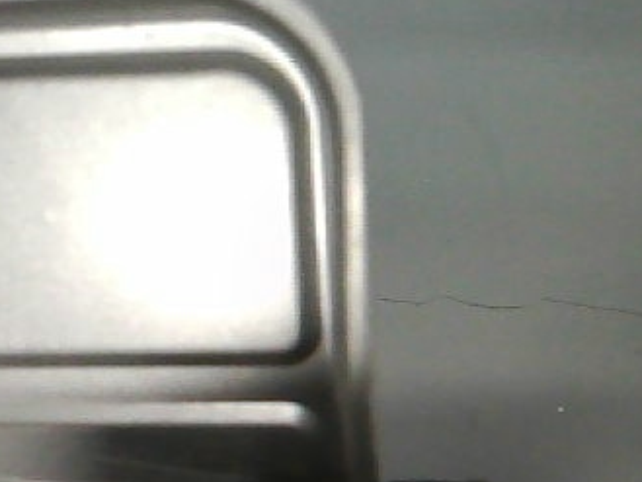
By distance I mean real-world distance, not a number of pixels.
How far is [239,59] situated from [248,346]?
0.04 metres

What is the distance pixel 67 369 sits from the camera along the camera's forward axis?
0.468ft

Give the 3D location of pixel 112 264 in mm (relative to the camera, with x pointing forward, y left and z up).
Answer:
(137, 29, -3)

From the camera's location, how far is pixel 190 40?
0.12 metres

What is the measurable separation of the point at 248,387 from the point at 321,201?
0.098 feet

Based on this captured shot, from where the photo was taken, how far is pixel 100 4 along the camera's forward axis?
0.370 feet

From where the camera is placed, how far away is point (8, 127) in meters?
0.14

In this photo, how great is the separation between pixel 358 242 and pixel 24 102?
0.05 meters

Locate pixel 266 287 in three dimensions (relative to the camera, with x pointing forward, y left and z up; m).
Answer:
(0.129, 0.007, -0.006)

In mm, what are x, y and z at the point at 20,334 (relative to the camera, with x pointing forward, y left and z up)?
(145, 45, -14)

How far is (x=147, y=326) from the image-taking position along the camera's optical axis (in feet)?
0.46

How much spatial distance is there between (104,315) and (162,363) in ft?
0.04

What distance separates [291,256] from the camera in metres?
0.12

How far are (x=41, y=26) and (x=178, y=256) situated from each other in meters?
0.03

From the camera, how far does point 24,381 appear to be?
5.76 inches

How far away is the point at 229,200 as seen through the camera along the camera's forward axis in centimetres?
12.1

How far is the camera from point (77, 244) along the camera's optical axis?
0.14 meters
